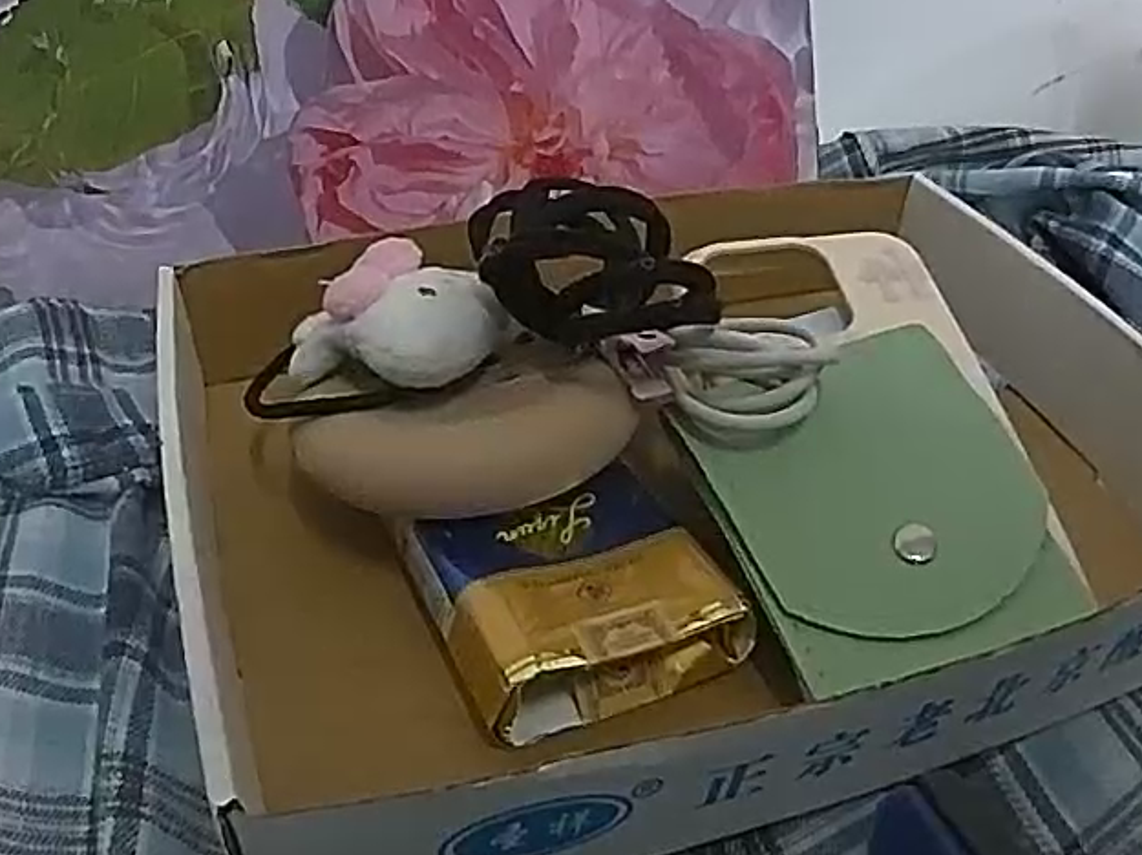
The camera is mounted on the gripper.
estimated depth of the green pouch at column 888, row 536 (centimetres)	21.6
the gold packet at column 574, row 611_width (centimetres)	5.7
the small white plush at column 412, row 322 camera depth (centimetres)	23.2
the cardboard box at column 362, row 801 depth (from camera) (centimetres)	15.6
